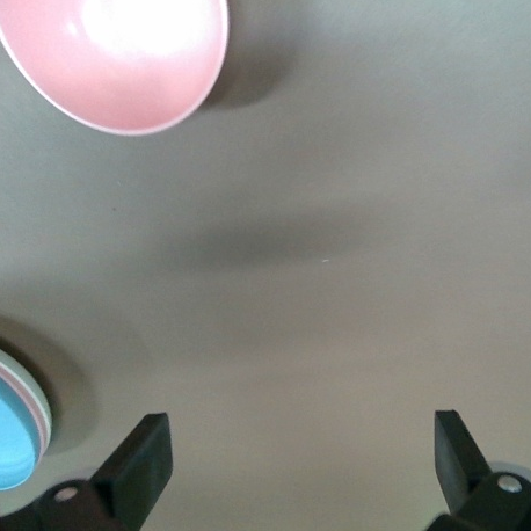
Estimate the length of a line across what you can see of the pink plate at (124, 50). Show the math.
Real size ≈ 13.5 cm
Edge pixels: (9, 54), (224, 54)
Size in pixels = 224 - 9 = 215 px
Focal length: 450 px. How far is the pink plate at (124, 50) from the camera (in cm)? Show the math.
Distance from the camera = focal length · real size / size in pixels = 450 · 13.5 / 215 = 28.3 cm
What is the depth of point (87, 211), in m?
0.373
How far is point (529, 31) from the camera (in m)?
0.289
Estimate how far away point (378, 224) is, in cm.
35.8
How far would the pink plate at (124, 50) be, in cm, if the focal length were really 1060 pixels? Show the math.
Distance from the camera = focal length · real size / size in pixels = 1060 · 13.5 / 215 = 66.6 cm
